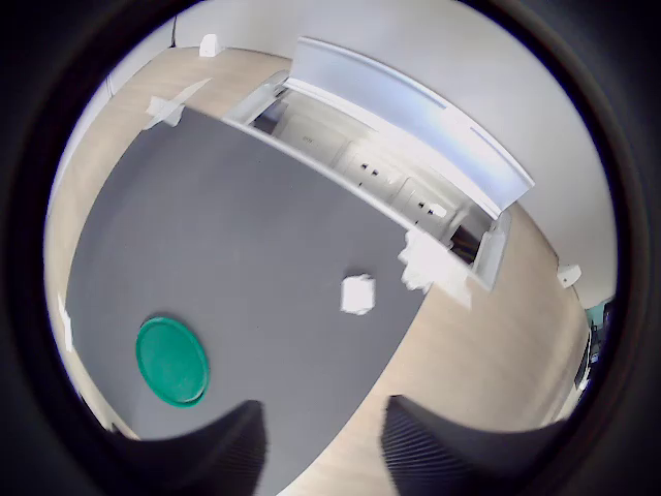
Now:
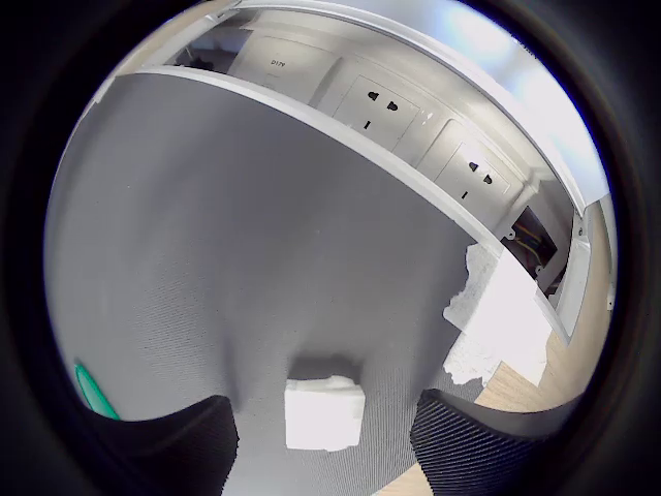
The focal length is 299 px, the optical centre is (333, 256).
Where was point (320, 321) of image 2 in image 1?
[355, 255]
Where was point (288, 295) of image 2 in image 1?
[344, 246]
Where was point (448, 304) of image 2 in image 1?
[399, 253]
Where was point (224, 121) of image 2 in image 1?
[314, 182]
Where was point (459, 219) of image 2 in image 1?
[402, 222]
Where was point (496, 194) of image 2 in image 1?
[437, 219]
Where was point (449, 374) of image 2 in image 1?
[404, 284]
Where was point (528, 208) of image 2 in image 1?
[461, 225]
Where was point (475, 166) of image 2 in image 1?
[423, 204]
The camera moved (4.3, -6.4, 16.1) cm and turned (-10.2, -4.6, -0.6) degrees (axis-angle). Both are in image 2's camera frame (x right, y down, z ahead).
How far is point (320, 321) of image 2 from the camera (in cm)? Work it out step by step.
Same point in image 1: (355, 255)
Lens distortion: small
Without the rotation = (355, 255) rotated by (10.2, 4.6, 0.6) degrees = (380, 201)
Disparity in y = 201 − 321 = -120 px
Pixels from centre = 201 − 256 = -55 px
Depth = (focal length × move down − pixels from centre × move ahead) ÷ disparity = (299 × (-6.4) − (-55) × 16.1) ÷ (-120) = (-1913.6 − (-885.5)) ÷ (-120) = -1028.1 ÷ (-120) = 8.6 cm
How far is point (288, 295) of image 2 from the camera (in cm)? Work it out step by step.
Same point in image 1: (344, 246)
Lens distortion: small
Without the rotation = (344, 246) rotated by (10.2, 4.6, 0.6) degrees = (369, 192)
Disparity in y = 192 − 295 = -103 px
Pixels from centre = 192 − 256 = -64 px
Depth = (focal length × move down − pixels from centre × move ahead) ÷ disparity = (299 × (-6.4) − (-64) × 16.1) ÷ (-103) = (-1913.6 − (-1030.4)) ÷ (-103) = -883.2 ÷ (-103) = 8.6 cm
